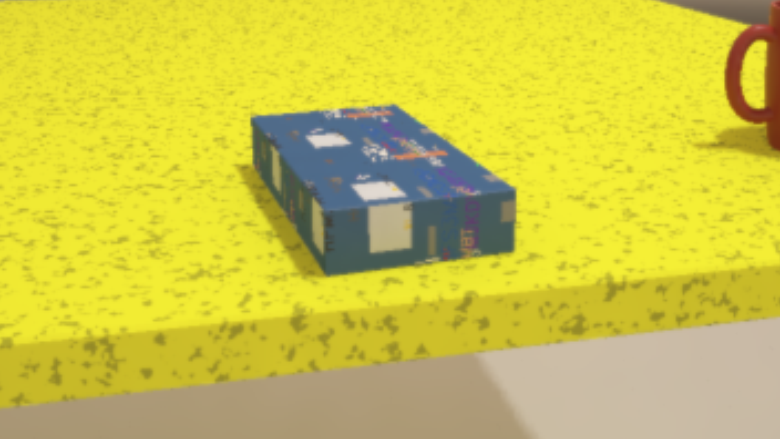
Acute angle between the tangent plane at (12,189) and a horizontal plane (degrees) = 0
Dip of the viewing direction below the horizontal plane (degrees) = 20
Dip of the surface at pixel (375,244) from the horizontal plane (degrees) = 90
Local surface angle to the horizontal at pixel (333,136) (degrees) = 0
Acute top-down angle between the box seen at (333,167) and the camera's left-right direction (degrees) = 72
